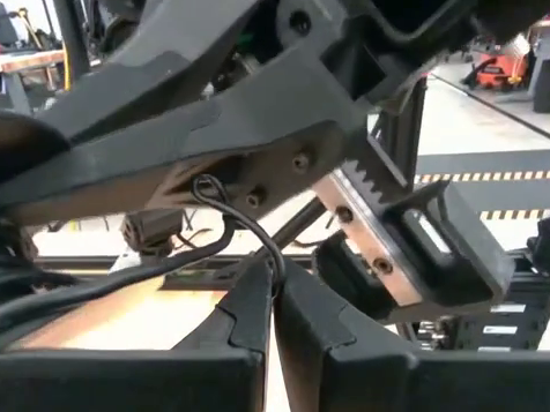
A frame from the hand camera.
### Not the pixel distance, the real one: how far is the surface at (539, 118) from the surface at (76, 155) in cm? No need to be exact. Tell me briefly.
Around 441 cm, point to point.

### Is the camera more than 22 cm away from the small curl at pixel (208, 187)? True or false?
False

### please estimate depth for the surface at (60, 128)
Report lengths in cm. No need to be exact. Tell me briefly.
Estimated at 7 cm.

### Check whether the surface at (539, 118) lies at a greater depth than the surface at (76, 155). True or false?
True

